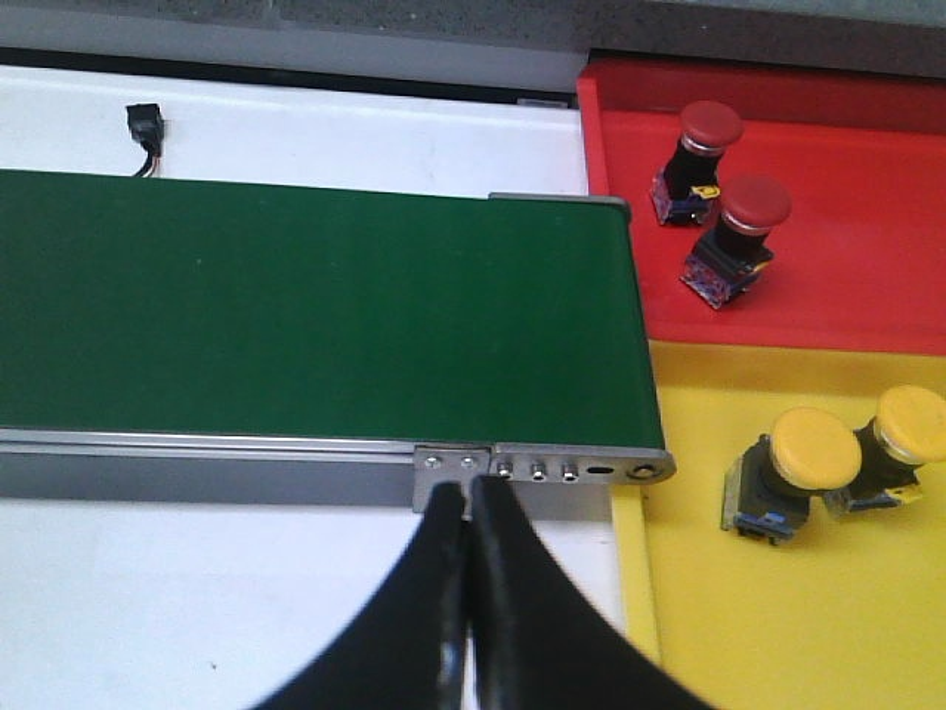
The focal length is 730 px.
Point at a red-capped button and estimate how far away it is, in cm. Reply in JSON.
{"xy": [711, 124], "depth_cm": 43.8}
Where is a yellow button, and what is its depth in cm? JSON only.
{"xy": [816, 451], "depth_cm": 31.0}
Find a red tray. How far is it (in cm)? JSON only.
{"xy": [852, 141], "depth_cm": 56.0}
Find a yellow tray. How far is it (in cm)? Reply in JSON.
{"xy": [825, 620], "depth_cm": 34.4}
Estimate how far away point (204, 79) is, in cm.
55.2
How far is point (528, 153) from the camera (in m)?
0.529
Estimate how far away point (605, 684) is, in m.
0.064
